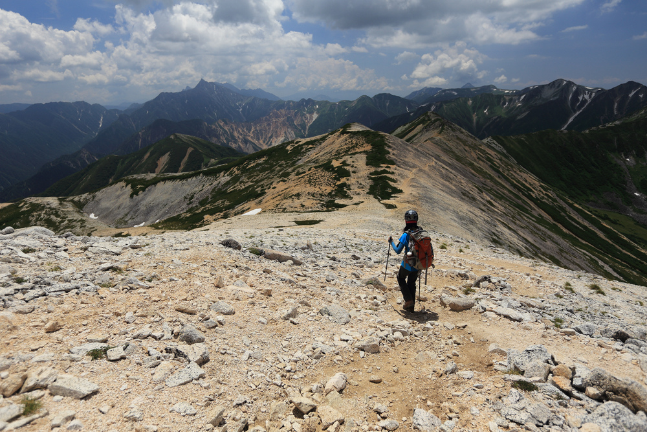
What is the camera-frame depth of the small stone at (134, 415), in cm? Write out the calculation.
Opposite edges: (123, 414), (143, 414)
Real span across the view ~ 36.6 cm
Apparent span = 143 - 123 = 20 px
Focal length ~ 290 px
Depth = focal length * real span / apparent span = 290 * 36.6 / 20 = 530.7 cm
